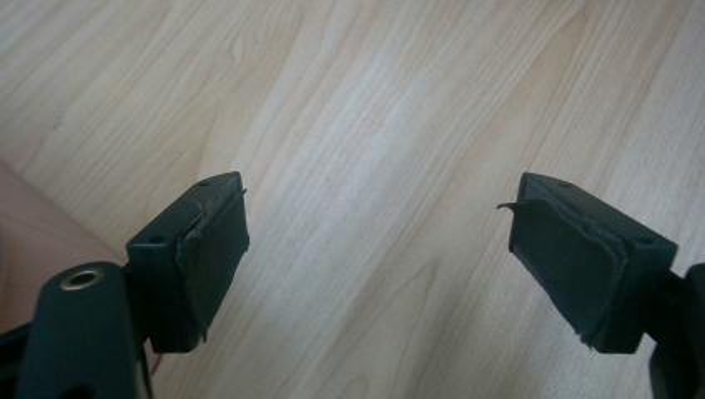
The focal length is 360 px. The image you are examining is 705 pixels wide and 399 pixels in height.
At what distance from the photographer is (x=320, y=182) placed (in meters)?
0.162

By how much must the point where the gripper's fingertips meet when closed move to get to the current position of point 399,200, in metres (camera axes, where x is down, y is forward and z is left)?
(-0.006, 0.039, -0.010)

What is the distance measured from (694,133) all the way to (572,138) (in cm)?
4.3

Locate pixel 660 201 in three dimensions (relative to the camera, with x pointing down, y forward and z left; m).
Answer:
(0.001, 0.131, -0.114)

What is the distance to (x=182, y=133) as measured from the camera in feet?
0.627

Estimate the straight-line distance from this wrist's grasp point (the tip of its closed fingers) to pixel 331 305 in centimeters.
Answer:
4.7

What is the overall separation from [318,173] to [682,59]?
163mm

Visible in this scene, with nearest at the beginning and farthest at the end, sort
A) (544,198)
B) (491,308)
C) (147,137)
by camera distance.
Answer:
(544,198)
(491,308)
(147,137)

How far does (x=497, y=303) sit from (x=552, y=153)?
66mm

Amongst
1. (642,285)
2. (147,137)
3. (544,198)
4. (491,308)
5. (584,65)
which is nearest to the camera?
(642,285)

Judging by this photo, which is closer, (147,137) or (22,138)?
(147,137)

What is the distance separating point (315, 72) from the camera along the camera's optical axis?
0.621ft

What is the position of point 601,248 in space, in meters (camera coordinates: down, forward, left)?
(0.010, 0.071, -0.050)

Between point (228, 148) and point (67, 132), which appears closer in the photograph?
point (228, 148)

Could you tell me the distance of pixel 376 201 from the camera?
6.02 inches

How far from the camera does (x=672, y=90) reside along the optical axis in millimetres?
147

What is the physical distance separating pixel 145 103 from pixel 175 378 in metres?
0.150

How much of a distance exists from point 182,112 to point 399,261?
14.5cm

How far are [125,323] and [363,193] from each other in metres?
0.109

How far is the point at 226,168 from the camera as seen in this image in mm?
176

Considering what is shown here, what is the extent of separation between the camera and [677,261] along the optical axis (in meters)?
0.122

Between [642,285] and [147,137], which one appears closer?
[642,285]

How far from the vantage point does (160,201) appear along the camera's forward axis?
0.176 metres

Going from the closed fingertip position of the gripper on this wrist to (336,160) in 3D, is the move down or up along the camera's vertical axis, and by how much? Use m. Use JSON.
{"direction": "up", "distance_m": 0.024}

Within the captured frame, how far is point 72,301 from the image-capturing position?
0.206ft

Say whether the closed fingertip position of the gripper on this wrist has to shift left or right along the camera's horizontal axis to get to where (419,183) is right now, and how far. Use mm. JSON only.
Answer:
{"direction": "right", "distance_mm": 18}

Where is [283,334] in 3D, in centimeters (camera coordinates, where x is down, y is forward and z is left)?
(5.3, 13.9, 2.6)
